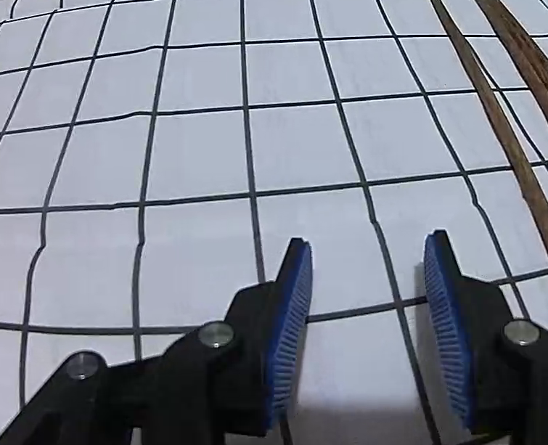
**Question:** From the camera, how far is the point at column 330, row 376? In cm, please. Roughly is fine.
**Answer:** 12

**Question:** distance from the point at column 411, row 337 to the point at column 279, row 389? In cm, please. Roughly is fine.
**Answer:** 6

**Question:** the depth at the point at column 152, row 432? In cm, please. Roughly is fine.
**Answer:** 6

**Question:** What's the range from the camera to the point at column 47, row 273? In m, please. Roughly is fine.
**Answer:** 0.14

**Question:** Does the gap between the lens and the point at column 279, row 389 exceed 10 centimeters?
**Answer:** no

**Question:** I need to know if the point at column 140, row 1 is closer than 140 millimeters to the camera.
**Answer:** no

